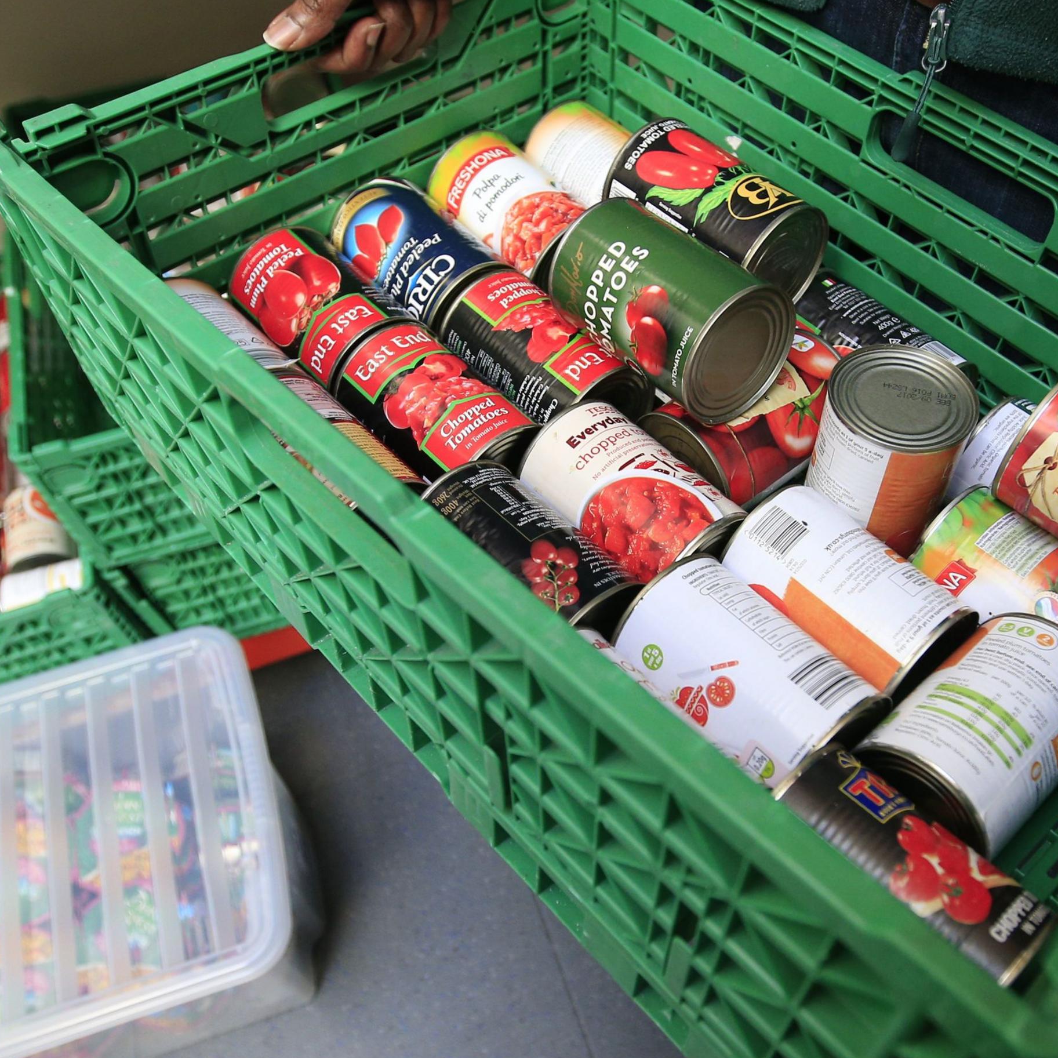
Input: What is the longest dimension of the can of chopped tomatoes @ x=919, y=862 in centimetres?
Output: 11.3
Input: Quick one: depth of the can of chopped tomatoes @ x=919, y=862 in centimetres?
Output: 47.1
